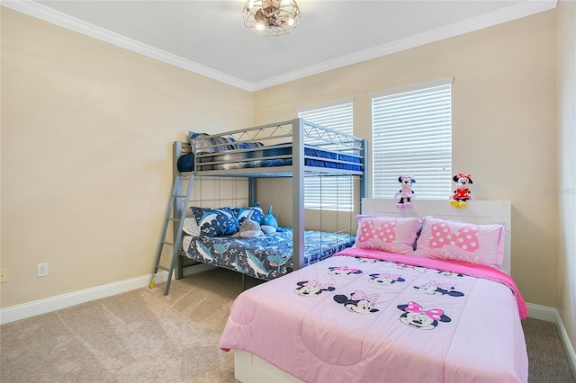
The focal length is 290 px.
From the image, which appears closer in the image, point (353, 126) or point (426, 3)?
point (426, 3)

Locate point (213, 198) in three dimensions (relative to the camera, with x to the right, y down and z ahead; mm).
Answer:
(-1022, 93, 3928)

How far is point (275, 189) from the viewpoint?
13.8 ft

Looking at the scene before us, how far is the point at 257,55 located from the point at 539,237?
3326 mm

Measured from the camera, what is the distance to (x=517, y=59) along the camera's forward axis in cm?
248

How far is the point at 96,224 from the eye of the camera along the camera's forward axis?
9.46 feet

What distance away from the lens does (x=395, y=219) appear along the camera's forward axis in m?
2.66

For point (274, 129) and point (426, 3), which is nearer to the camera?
point (426, 3)

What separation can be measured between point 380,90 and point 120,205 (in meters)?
3.11

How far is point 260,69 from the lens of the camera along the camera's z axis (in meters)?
3.78

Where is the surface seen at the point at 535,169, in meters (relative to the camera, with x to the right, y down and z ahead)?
(2.10, -0.19, 2.42)

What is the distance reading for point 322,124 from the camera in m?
3.74

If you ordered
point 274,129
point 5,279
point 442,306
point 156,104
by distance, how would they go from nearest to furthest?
point 442,306, point 5,279, point 156,104, point 274,129

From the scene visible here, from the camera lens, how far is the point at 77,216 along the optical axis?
9.07 feet

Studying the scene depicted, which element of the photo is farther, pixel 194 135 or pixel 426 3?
pixel 194 135

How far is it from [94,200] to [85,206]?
10 centimetres

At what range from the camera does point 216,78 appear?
3.92 meters

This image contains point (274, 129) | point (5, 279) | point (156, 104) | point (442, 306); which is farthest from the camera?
point (274, 129)

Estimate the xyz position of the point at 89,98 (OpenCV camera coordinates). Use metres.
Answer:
(-1.95, -0.92, 2.81)

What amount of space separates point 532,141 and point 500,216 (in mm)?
684

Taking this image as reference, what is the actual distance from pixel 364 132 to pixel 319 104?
2.48ft

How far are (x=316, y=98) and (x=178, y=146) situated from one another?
6.10 feet

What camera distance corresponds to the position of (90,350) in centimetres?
200
